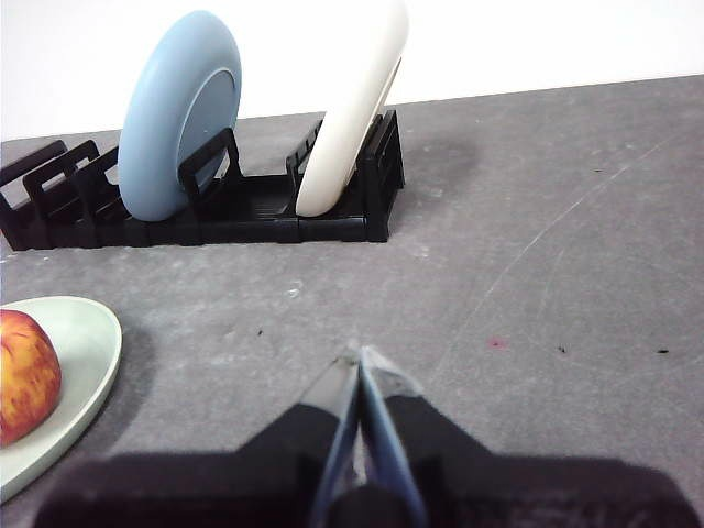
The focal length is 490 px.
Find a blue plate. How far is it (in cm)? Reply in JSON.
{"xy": [184, 101], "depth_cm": 39.3}
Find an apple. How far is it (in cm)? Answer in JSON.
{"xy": [30, 387], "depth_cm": 27.8}
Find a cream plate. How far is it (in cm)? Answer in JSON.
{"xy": [81, 327], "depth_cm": 36.4}
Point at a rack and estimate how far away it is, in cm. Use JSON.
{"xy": [74, 211], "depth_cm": 53.6}
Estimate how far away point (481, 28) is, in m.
0.682
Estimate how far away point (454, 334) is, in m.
0.317
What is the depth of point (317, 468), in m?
0.071
